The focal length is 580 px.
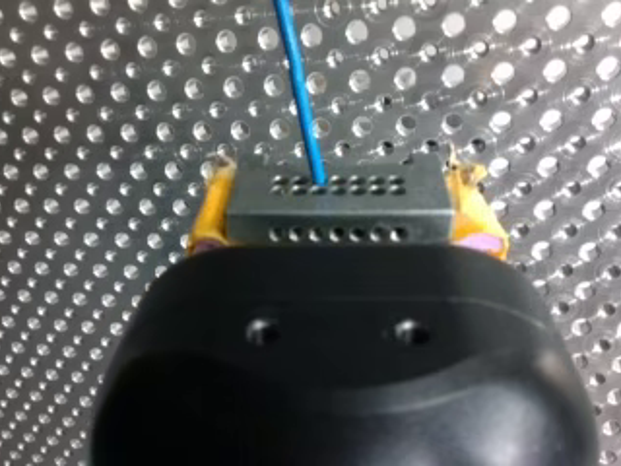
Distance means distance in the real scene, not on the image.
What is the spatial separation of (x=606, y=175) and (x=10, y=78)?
0.290 metres

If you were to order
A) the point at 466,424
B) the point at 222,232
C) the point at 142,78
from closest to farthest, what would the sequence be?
the point at 466,424
the point at 222,232
the point at 142,78

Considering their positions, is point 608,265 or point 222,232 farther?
point 608,265

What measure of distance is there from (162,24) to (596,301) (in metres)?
0.238

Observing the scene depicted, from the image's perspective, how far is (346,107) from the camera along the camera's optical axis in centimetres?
26.4

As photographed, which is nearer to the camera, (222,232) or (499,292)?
(499,292)

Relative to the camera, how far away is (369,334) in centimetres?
7.6

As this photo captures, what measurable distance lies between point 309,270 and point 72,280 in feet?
0.976

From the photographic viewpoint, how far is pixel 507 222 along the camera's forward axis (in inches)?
10.41

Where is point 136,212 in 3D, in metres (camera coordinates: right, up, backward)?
(-0.094, 0.011, -0.317)

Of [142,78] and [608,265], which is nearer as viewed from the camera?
[608,265]

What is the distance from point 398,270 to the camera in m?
0.087

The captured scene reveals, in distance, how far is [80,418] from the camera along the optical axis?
39.8 centimetres

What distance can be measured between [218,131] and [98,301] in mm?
139

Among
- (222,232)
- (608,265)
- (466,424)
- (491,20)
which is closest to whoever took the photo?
(466,424)

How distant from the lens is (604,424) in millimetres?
294

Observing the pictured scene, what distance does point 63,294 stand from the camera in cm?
35.6

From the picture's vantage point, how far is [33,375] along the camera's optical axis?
0.394 m

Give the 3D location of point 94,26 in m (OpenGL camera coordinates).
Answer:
(-0.103, 0.098, -0.279)

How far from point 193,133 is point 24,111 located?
95 millimetres

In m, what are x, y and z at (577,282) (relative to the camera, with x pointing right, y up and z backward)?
(0.123, -0.023, -0.267)

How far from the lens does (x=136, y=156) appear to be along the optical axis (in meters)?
0.302

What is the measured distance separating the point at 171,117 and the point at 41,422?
257 mm
